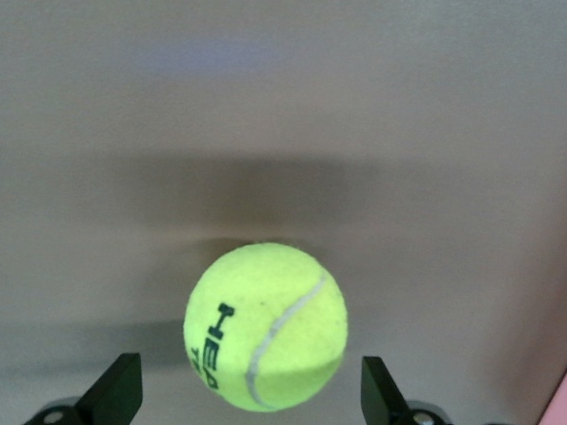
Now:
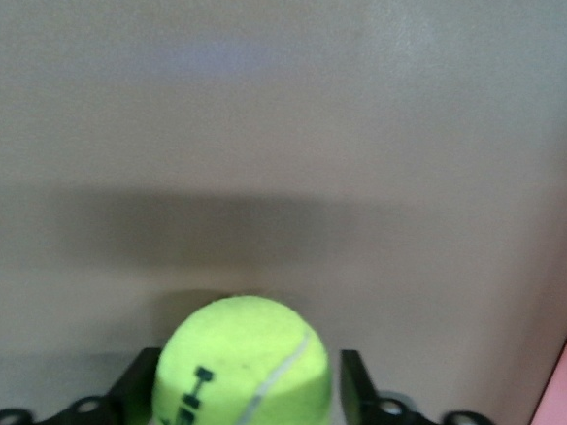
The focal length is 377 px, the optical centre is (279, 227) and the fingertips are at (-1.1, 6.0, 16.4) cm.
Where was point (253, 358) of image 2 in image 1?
[270, 296]
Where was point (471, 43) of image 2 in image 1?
out of view
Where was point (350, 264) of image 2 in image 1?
[370, 220]
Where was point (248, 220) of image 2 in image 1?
[269, 180]
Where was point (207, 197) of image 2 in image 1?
[227, 159]
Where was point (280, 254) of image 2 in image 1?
[301, 211]
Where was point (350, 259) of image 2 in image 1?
[371, 215]
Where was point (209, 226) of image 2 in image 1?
[231, 186]
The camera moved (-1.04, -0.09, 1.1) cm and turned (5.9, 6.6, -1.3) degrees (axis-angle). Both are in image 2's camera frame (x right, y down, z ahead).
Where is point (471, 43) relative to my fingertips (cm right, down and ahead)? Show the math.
Match in image 1: out of view, so can't triangulate
Depth ≈ 16.7 cm
Right of the camera ≈ 8.6 cm
Down from the camera ≈ -8.3 cm
From the fingertips = (right, down, depth) − fingertips = (8.6, -8.3, 16.7) − (-1.1, 6.0, 16.4) = (9.7, -14.3, 0.3) cm
Would the fingertips close on that exact spot? no
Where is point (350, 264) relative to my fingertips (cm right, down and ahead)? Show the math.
Match in image 1: (370, 220)
Lens distortion: small
Corrected for the turn = (370, 220) rotated by (-5.9, -6.6, 1.3) degrees = (325, 260)
Parallax in x = 325 − 350 = -25 px
Pixels from centre = 325 − 279 = 46 px
Depth = (focal length × move right − pixels from centre × move ahead) ÷ parallax = (377 × (-1.04) − 46 × 1.1) ÷ (-25) = (-392.08 − 50.6) ÷ (-25) = -442.68 ÷ (-25) = 17.7 cm
Right of the camera = (x − centre x) × depth ÷ focal length = (350 − 279) × 17.7 ÷ 377 = 3.3 cm
Down from the camera = (y − centre y) × depth ÷ focal length = (264 − 227) × 17.7 ÷ 377 = 1.7 cm
From the fingertips = (right, down, depth) − fingertips = (3.3, 1.7, 17.7) − (-1.1, 6.0, 16.4) = (4.4, -4.3, 1.3) cm
Would the fingertips close on that exact spot? no
